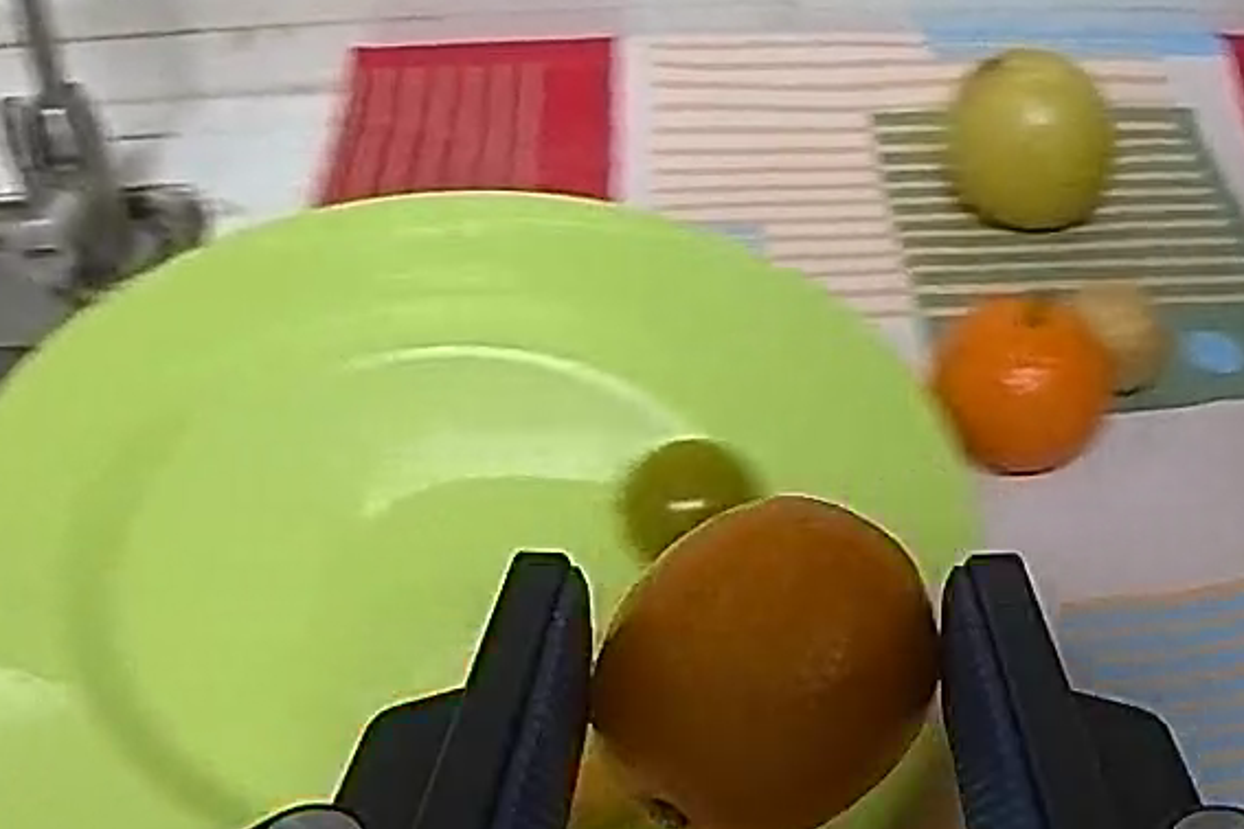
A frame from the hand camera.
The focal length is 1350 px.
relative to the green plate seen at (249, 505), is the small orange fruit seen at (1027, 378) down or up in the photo Up.
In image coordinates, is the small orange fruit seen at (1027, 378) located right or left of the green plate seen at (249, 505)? Right.
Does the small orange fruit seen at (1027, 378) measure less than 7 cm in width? Yep.
